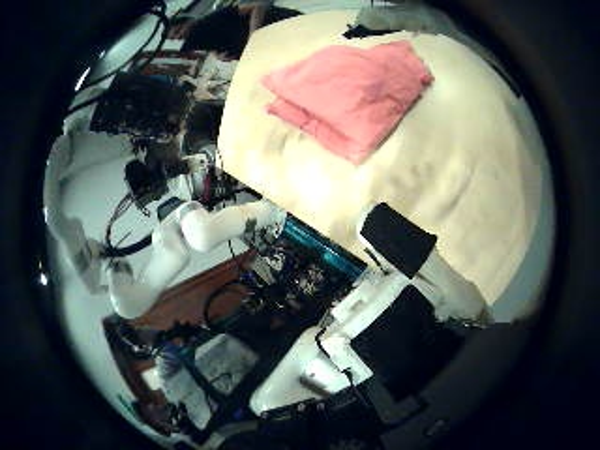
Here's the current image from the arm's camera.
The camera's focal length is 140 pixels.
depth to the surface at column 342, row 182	0.323 metres
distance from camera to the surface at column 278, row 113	0.293 metres
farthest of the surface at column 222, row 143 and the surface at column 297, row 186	the surface at column 222, row 143
